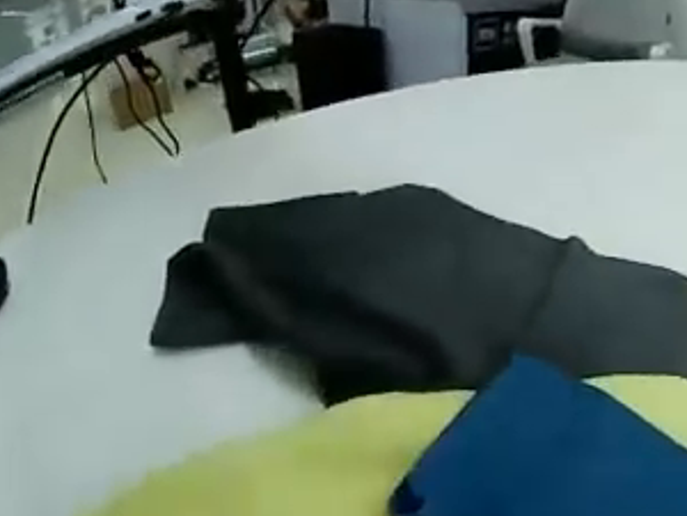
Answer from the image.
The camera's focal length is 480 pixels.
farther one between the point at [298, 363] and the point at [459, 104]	the point at [459, 104]
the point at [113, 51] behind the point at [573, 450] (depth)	26.1 centimeters
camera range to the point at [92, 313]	22.8 centimeters
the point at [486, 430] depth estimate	13.5 centimeters
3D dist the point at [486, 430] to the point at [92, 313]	20.0 centimeters
